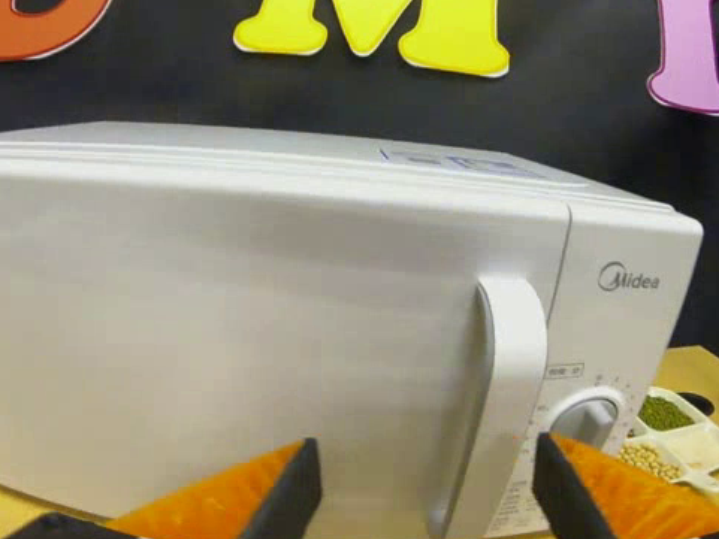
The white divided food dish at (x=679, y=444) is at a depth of 32.0 centimeters.
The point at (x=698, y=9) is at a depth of 47.9 centimeters.
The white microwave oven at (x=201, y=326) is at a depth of 16.9 centimeters.
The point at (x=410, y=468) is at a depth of 20.3 centimeters.
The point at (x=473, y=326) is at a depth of 17.4 centimeters.
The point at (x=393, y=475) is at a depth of 20.4 centimeters.
